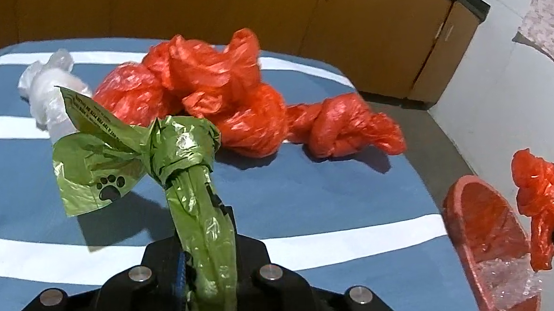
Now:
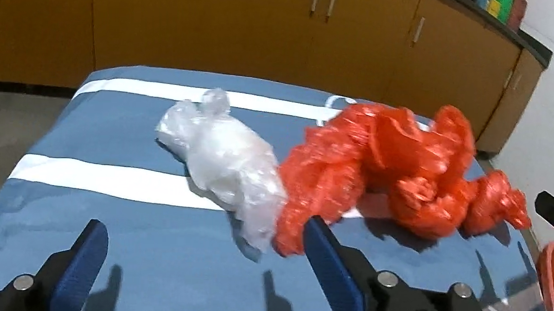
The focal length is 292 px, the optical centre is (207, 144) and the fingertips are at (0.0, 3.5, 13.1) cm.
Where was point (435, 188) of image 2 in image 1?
[222, 101]
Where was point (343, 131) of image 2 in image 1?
[144, 65]
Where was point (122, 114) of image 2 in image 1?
[3, 81]
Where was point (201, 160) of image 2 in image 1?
[33, 101]
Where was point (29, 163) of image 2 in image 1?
out of view
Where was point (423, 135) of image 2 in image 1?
[194, 53]
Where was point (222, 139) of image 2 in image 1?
[42, 83]
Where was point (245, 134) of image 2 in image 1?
[63, 77]
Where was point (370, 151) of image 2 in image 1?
[165, 78]
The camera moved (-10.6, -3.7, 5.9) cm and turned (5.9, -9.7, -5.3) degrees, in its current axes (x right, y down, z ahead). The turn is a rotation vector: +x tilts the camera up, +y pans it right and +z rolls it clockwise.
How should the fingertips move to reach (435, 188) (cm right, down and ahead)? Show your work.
In image 1: (222, 101)
Lens distortion: too large to triangulate
Depth by eye ~ 15.1 cm
Right of the camera ~ 15.4 cm
Down from the camera ~ 3.0 cm
Offset = (right, down, depth) - fingertips = (15.4, 3.0, 15.1) - (0.0, 3.5, 13.1) = (15.4, -0.5, 2.0) cm
Would closing now pinch that exact spot? no
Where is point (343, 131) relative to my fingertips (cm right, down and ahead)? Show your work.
In image 1: (144, 65)
Lens distortion: too large to triangulate
Depth by eye ~ 19.4 cm
Right of the camera ~ 9.8 cm
Down from the camera ~ -0.9 cm
Offset = (right, down, depth) - fingertips = (9.8, -0.9, 19.4) - (0.0, 3.5, 13.1) = (9.8, -4.4, 6.3) cm
Would closing now pinch that exact spot? no
